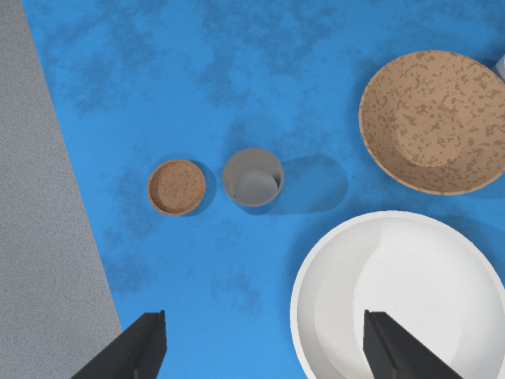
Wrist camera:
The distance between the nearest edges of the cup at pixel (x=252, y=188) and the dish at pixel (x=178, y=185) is 2 centimeters.
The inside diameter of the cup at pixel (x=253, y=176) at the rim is 4 centimeters.
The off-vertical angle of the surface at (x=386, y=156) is 48 degrees.
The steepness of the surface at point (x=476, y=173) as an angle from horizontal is 43 degrees.
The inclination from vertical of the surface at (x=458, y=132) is 90 degrees.
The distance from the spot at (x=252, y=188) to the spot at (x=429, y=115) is 16 centimeters.
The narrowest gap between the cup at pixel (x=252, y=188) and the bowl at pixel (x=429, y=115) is 7 centimeters.
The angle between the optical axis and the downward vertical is 16 degrees.
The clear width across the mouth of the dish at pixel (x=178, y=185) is 5 centimeters.
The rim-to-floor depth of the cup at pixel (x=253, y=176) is 4 centimeters.
